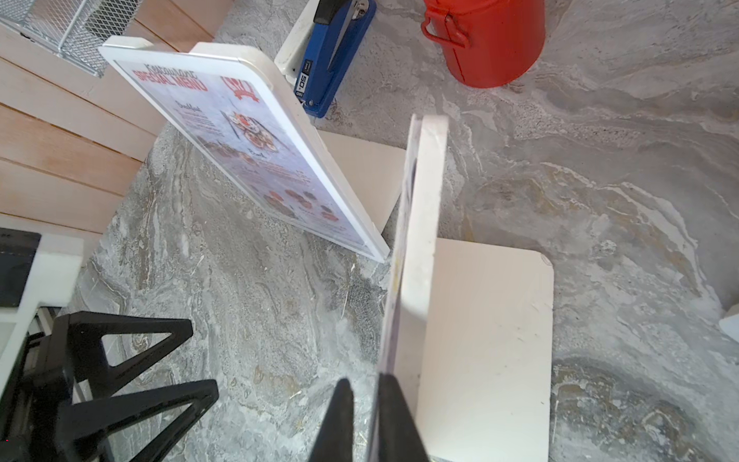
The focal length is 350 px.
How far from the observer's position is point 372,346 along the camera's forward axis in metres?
0.328

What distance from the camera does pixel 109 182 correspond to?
1.966 feet

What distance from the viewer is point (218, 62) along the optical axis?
16.3 centimetres

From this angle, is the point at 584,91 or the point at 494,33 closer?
the point at 494,33

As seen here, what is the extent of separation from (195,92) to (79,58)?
30.0 centimetres

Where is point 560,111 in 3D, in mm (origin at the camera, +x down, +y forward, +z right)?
(-96, 291, 164)

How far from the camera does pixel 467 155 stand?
1.052 feet

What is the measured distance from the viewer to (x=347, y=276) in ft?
1.162

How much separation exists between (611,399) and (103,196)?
29.14 inches

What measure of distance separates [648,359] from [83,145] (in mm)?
740

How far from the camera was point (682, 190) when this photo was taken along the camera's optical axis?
24.6cm

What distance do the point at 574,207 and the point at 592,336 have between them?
89 mm

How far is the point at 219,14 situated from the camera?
58.7cm

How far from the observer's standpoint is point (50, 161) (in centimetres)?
52.7

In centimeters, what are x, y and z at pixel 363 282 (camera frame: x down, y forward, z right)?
(4.5, 34.5, -0.6)

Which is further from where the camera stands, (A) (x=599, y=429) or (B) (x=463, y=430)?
(B) (x=463, y=430)

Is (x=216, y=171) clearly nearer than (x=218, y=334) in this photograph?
No
